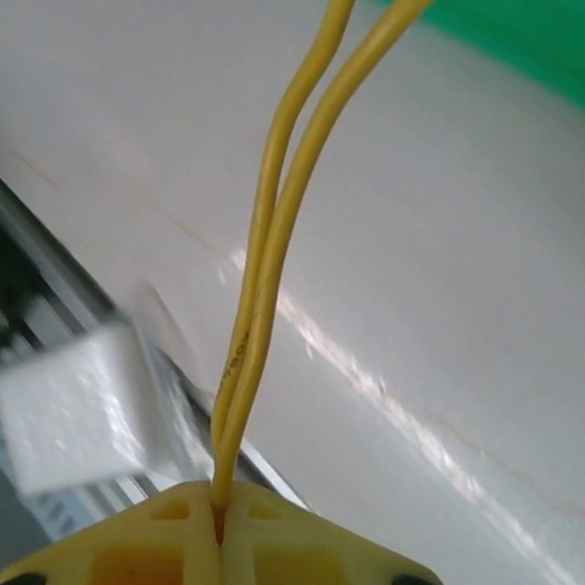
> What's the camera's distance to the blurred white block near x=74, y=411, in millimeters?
268 millimeters
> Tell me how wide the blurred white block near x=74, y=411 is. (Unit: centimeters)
6.7 centimeters
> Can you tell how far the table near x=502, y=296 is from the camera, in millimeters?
185 millimeters
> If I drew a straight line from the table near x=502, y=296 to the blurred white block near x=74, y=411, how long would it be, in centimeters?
18.8 centimeters
